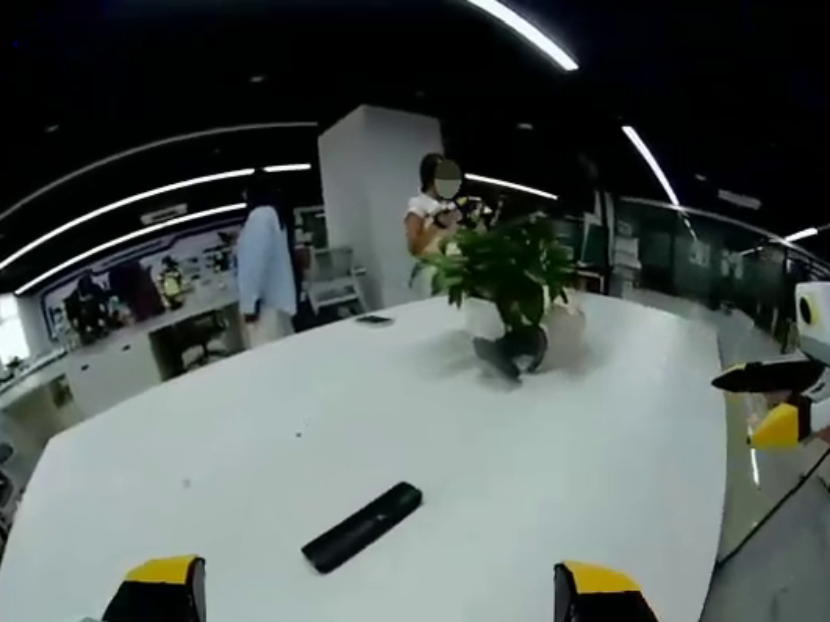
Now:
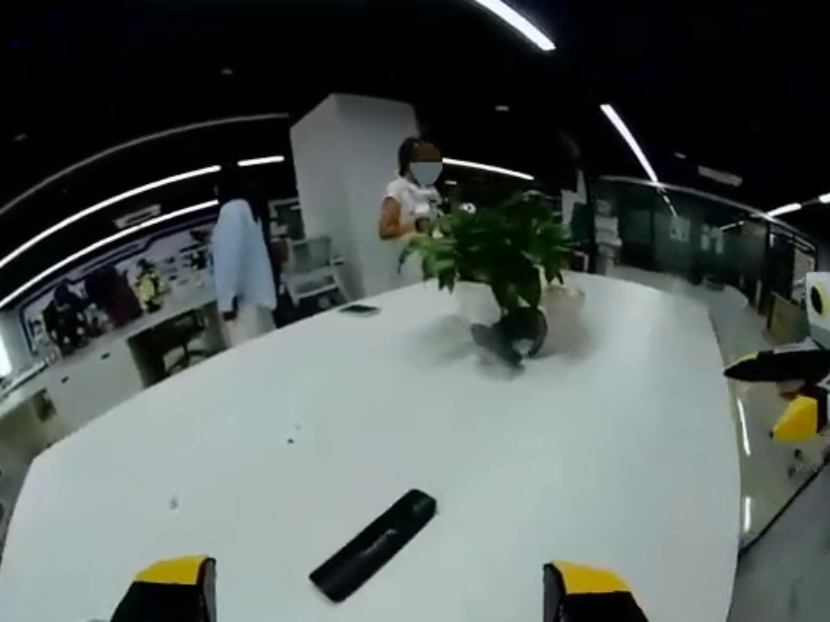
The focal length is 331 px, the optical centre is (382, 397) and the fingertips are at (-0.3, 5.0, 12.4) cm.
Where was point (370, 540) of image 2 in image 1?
[359, 523]
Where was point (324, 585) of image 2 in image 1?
[314, 559]
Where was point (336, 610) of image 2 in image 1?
[324, 581]
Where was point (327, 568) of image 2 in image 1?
[318, 543]
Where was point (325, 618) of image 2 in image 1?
[312, 588]
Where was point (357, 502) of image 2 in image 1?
[352, 491]
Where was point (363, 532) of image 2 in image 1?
[353, 516]
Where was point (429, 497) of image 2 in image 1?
[415, 489]
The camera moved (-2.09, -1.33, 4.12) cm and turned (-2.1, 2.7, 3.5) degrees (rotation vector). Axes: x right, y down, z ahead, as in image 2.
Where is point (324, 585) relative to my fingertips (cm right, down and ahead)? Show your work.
Match in image 1: (314, 559)
Lens distortion: too large to triangulate
Depth ≈ 26.1 cm
Right of the camera ≈ -5.3 cm
Down from the camera ≈ 16.9 cm
Offset = (right, down, depth) − fingertips = (-5.3, 16.9, 26.1) − (-0.3, 5.0, 12.4) = (-5.0, 11.9, 13.7) cm
Between the fingers? no
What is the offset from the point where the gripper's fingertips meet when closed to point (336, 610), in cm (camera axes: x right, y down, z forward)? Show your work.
Match in image 1: (324, 581)
Lens distortion: too large to triangulate
Depth ≈ 24.8 cm
Right of the camera ≈ -4.1 cm
Down from the camera ≈ 18.9 cm
Offset = (right, down, depth) − fingertips = (-4.1, 18.9, 24.8) − (-0.3, 5.0, 12.4) = (-3.8, 13.9, 12.4) cm
Between the fingers? no
